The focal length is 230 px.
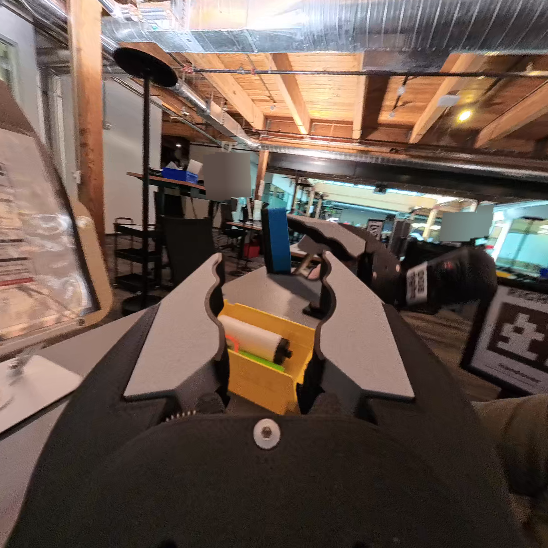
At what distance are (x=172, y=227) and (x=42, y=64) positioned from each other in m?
4.19

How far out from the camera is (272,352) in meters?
0.56

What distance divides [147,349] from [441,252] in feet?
7.31

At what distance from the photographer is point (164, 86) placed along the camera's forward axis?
179.8cm

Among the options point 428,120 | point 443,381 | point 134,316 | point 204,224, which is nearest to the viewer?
point 443,381

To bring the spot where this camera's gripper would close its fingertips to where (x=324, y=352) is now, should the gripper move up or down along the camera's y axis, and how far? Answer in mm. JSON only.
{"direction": "down", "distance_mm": 39}

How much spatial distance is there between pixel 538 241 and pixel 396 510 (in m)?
7.43

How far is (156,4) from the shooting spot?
79.96 inches

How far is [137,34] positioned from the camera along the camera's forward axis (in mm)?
2448

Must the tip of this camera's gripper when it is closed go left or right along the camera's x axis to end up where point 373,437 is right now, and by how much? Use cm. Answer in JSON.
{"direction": "right", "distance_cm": 2.2}

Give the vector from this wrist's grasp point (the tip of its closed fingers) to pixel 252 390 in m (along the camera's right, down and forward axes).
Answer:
(-0.042, 0.242, 0.298)

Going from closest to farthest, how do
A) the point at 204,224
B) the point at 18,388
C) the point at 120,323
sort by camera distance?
the point at 18,388
the point at 120,323
the point at 204,224

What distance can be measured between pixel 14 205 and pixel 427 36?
2.74 metres

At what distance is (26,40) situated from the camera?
8.737 ft

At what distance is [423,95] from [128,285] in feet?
17.73

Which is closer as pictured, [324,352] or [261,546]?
[261,546]

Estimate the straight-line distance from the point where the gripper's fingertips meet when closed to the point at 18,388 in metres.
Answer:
0.55

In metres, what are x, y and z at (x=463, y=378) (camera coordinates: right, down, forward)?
(1.631, 0.901, 1.980)

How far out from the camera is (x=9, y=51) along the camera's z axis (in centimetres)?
262.2

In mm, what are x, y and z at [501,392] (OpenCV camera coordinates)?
(663, 347, 670)

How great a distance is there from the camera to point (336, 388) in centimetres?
6.8

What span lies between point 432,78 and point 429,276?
496.1 centimetres

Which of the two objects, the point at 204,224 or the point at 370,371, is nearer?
the point at 370,371

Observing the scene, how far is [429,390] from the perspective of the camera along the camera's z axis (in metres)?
0.06

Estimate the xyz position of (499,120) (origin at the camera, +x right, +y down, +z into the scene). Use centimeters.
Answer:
(399.3, -271.0, 406.9)

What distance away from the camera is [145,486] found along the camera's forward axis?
43mm

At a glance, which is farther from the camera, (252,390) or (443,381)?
(252,390)
